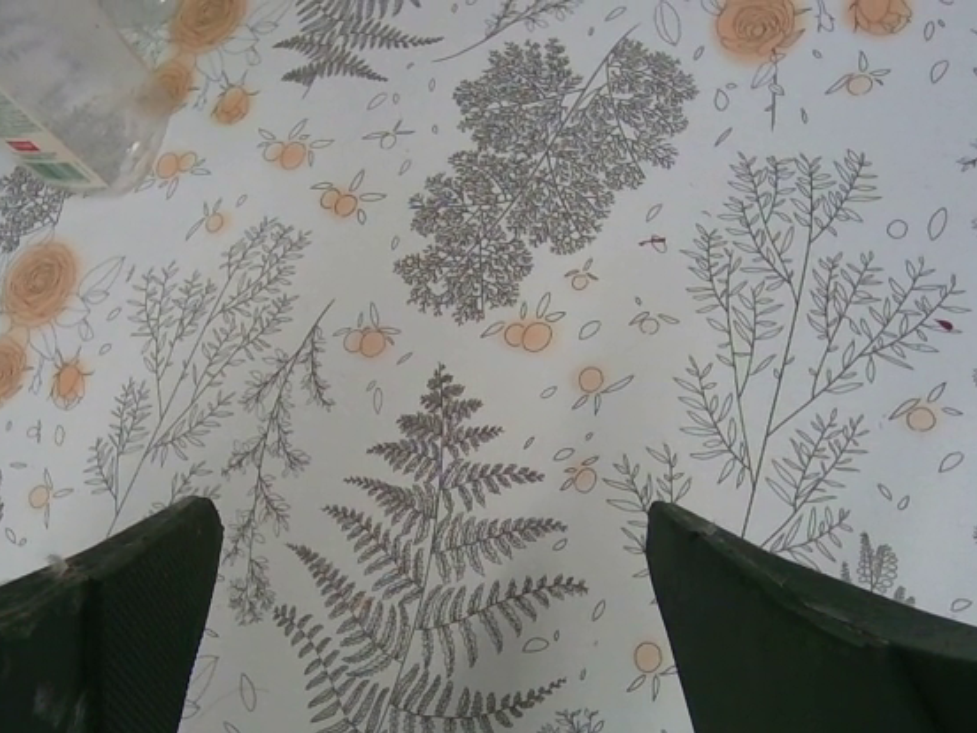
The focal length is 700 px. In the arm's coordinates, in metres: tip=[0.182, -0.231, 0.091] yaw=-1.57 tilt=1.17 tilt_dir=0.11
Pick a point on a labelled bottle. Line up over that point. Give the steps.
Labelled bottle: at (38, 75)
Going straight down, the gripper lands at: (496, 554)
Gap right in the picture ≈ -0.154 m
Gap up in the picture ≈ 0.172 m
Picture right, in the arm's axes = (cos(yaw), sin(yaw)) = (cos(-1.57), sin(-1.57)) = (0.001, -1.000)
Picture up, in the arm's axes = (-sin(yaw), cos(yaw)) = (1.000, 0.001)
Move = gap right * picture right + gap up * picture up = -0.154 * (0.001, -1.000) + 0.172 * (1.000, 0.001) = (0.172, 0.154) m
Target = tip + move = (0.182, -0.231) + (0.172, 0.154) = (0.354, -0.077) m
Length of the move = sqrt(0.172^2 + 0.154^2) = 0.231 m
Already lined up (within 0.02 m)? 0.231 >= 0.02, so no
